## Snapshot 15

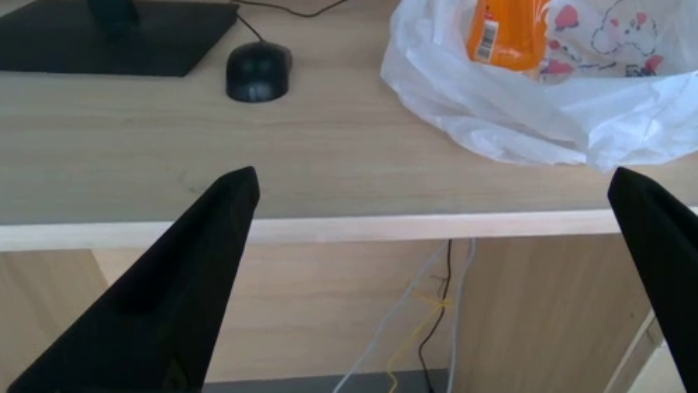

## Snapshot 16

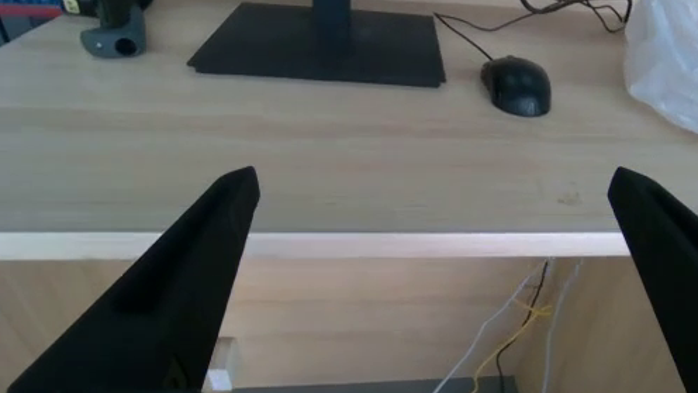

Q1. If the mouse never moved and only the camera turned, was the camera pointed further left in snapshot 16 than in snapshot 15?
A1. yes

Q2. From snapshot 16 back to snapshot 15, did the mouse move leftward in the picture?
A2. yes

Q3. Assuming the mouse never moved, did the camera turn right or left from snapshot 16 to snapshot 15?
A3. right

